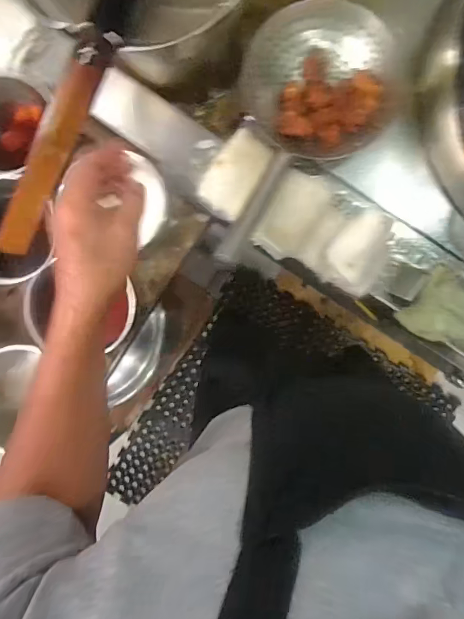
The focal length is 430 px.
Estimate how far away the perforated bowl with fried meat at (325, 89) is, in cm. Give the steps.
Endpoints: (317, 0), (317, 162)
Physical size ~ 24.8 cm
Size in the image = 162 - 0 = 162 px
Depth = focal length * physical size / size in the image = 430 * 24.8 / 162 = 65.8 cm
